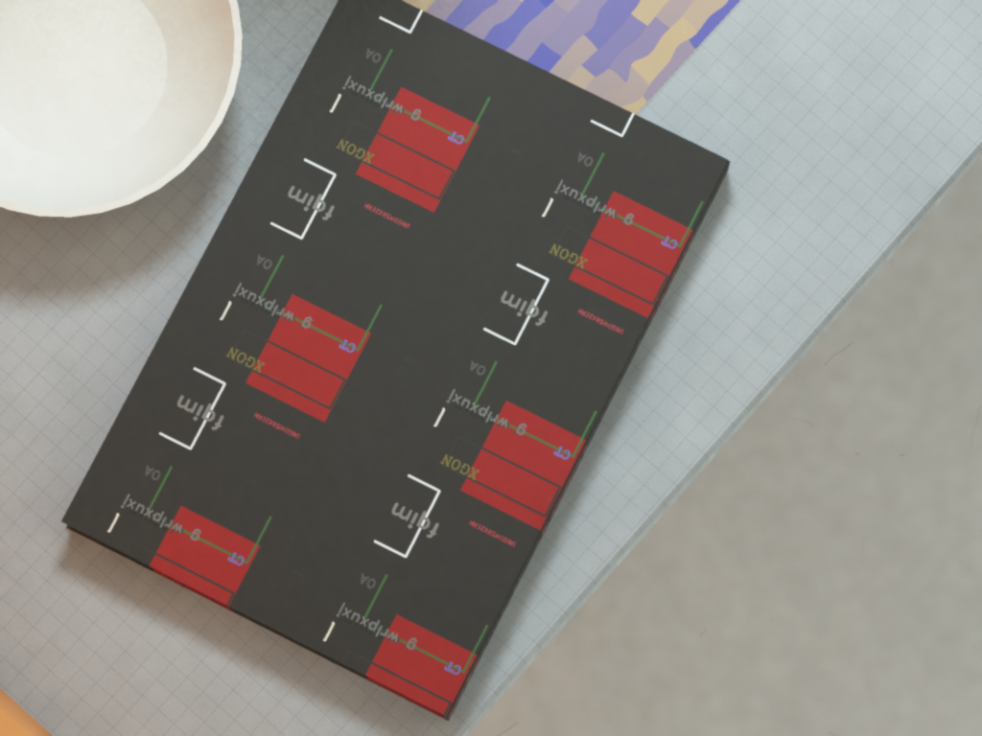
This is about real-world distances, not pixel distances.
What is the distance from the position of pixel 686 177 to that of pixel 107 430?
25.1cm

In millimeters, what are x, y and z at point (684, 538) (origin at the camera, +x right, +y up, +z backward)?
(125, -110, -2370)

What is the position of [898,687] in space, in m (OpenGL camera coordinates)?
(0.261, -0.205, -2.352)

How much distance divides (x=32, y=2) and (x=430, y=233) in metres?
0.190

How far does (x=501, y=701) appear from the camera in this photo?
92.53 inches

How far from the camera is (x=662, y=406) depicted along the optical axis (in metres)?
1.464

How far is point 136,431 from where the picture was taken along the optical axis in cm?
144.4

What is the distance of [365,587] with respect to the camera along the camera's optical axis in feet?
4.702

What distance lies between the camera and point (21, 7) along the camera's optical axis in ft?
4.890

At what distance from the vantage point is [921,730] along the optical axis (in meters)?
2.347

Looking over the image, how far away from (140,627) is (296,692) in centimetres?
6.7

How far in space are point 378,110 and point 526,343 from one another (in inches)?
4.39

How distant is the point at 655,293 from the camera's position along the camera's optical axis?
1454mm

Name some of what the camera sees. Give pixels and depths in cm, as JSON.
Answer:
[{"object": "book", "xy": [397, 348], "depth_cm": 145.0}]

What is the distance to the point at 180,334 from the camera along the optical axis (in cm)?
145.1
